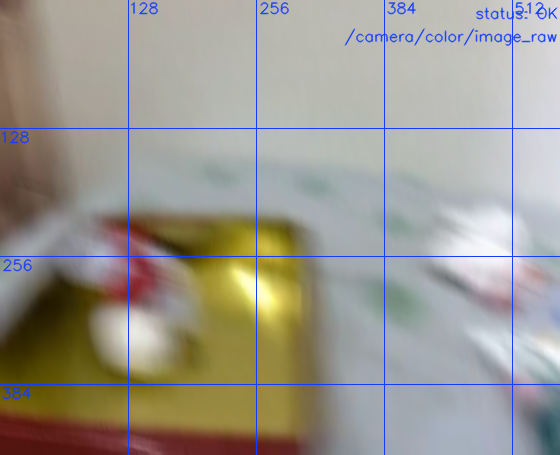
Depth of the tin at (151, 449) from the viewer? ~0.177 meters.
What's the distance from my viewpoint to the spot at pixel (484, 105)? ~0.605 meters.
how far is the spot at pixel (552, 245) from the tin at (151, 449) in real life ~0.518 meters.
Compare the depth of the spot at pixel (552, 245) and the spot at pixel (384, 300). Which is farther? The spot at pixel (552, 245).
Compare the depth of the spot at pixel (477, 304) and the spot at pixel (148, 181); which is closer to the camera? The spot at pixel (477, 304).
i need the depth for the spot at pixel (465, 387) ~0.290 meters.
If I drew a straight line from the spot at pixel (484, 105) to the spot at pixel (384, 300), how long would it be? ~0.376 meters.
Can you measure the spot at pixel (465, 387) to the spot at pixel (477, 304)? ~0.114 meters.
